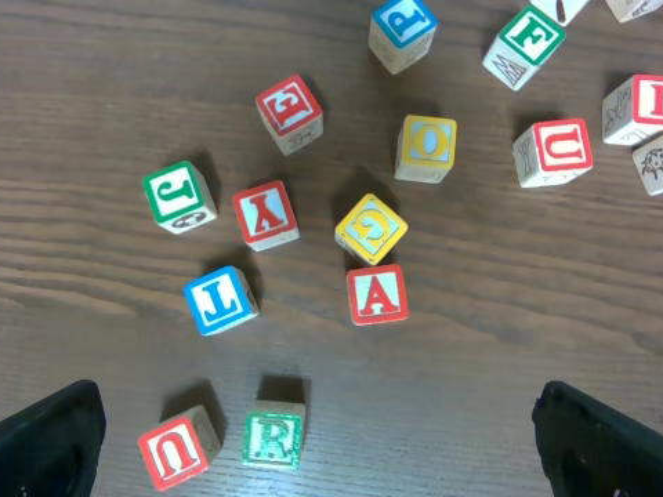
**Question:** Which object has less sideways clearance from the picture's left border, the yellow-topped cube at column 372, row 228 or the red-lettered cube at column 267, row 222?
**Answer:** the red-lettered cube

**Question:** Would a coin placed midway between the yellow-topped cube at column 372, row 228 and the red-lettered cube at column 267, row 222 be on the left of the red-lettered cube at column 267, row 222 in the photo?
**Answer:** no

